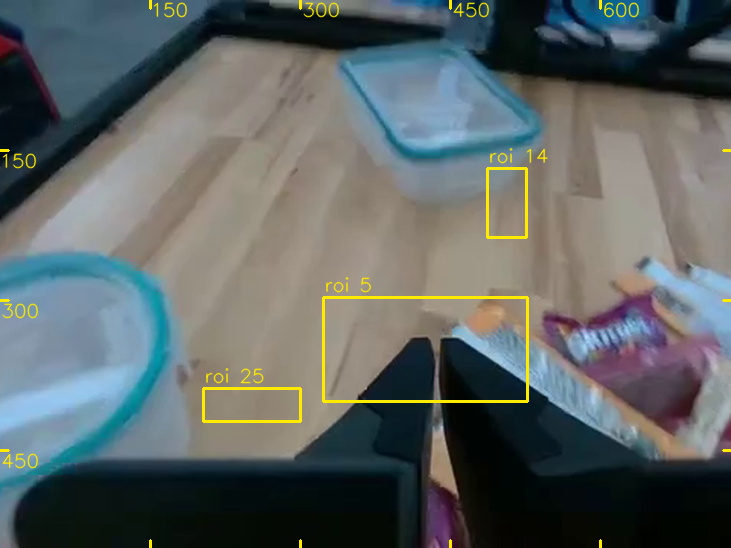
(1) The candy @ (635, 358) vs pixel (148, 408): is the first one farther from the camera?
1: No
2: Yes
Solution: 2: Yes
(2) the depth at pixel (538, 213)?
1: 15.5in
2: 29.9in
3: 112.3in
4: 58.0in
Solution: 1: 15.5in
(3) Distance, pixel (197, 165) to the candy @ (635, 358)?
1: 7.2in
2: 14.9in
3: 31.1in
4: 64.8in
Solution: 2: 14.9in
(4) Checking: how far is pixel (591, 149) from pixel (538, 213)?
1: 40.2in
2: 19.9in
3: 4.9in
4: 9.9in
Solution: 3: 4.9in
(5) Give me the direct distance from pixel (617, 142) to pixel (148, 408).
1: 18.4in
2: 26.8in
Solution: 1: 18.4in
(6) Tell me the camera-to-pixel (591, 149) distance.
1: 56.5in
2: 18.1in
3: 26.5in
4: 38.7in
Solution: 2: 18.1in
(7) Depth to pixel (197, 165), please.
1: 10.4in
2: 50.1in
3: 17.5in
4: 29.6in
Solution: 3: 17.5in
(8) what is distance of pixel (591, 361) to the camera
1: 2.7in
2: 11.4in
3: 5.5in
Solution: 2: 11.4in
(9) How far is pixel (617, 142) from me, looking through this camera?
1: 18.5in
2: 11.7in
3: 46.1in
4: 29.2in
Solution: 1: 18.5in
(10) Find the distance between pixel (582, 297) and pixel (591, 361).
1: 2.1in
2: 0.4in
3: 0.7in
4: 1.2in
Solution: 1: 2.1in
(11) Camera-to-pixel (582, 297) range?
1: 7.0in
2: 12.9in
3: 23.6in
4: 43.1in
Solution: 2: 12.9in
